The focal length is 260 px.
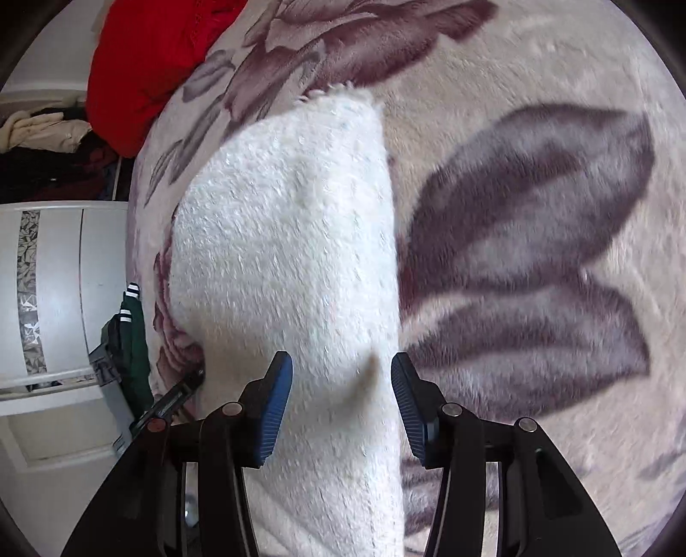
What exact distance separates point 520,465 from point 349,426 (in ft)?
0.352

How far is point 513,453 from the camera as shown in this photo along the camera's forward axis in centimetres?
5.7

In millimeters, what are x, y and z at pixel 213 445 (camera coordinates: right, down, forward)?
(-37, 43, 62)

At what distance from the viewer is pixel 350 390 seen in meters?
0.146

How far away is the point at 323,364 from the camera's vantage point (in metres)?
0.149

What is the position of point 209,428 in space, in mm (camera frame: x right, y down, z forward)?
(-41, 41, 69)

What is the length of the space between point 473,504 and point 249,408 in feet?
0.241

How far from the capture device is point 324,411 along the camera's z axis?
0.482 ft

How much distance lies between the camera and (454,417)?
0.239ft

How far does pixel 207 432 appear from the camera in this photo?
67 mm

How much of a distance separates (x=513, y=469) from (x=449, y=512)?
0.093 ft

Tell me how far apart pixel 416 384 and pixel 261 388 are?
59mm

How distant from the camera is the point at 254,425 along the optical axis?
7.5 centimetres

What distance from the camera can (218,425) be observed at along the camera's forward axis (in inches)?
2.78
